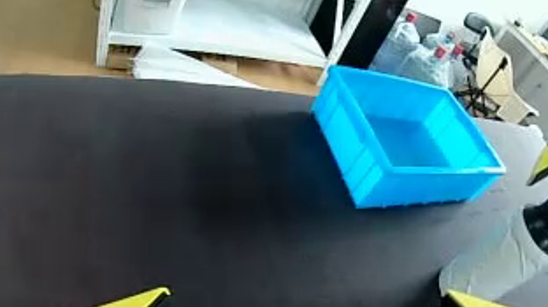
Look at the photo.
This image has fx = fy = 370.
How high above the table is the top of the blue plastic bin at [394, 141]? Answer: 7.6 centimeters.
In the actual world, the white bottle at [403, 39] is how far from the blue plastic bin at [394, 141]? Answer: 172.5 centimeters.
